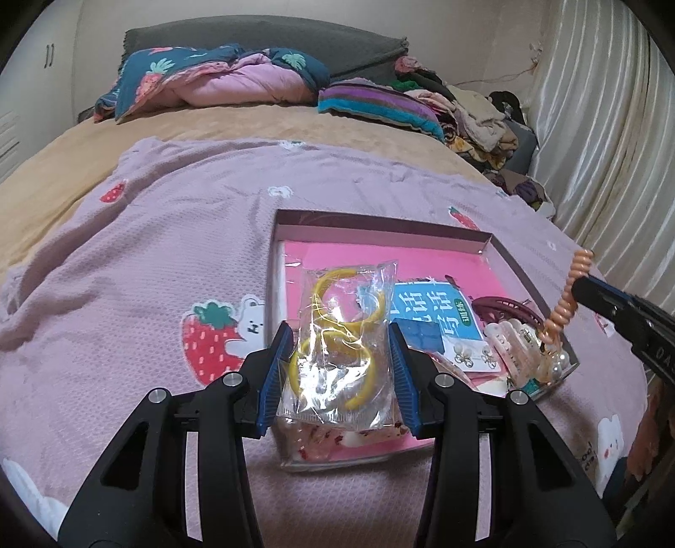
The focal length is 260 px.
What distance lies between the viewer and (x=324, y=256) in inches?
10.58

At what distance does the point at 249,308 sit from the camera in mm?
202

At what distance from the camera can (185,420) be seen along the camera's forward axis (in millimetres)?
60

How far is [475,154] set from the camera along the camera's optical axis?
143.3cm

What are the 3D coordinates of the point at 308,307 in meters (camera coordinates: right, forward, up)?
(-0.013, 0.119, -0.018)

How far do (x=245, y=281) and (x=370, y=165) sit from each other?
14.76 inches

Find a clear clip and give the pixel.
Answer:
(515, 346)

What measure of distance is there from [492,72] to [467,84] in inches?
11.08

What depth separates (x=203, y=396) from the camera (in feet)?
0.213

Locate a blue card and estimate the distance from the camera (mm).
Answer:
(439, 312), 239 mm

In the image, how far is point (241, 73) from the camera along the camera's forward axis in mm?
821

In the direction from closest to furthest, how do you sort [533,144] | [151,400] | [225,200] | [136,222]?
[151,400] < [136,222] < [225,200] < [533,144]

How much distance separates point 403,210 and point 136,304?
0.361 m

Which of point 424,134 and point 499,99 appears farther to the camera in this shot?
point 499,99

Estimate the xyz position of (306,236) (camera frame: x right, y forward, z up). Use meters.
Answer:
(-0.032, 0.276, 0.035)

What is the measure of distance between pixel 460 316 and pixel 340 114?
0.982 m

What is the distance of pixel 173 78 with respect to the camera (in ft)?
2.112

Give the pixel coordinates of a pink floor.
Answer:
[380, 257]

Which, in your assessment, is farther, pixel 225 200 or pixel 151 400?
pixel 225 200

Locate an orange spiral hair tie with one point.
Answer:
(565, 304)

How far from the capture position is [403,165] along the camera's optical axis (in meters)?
0.546

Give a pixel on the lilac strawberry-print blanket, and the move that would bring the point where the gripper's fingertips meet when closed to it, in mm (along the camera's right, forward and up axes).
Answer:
(169, 261), offset (-156, 75, 41)
